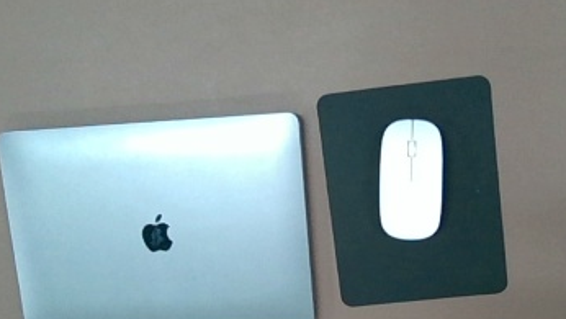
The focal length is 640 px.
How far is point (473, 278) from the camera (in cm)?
62.2
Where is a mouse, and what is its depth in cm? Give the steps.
Pixel: (413, 143)
Opposite edges: (411, 120), (411, 239)
Span in pixels = 239 − 120 = 119 px
Actual span ≈ 11.1 cm
Distance = focal length × actual span ÷ span in pixels = 640 × 11.1 ÷ 119 = 59.7 cm
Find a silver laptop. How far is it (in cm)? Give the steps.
Pixel: (154, 228)
Opposite edges: (12, 239), (306, 220)
Span in pixels = √((306 − 12)² + (239 − 220)²) = 295 px
Actual span ≈ 30.4 cm
Distance = focal length × actual span ÷ span in pixels = 640 × 30.4 ÷ 295 = 66.0 cm
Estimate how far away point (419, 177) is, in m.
0.59
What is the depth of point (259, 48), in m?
0.60
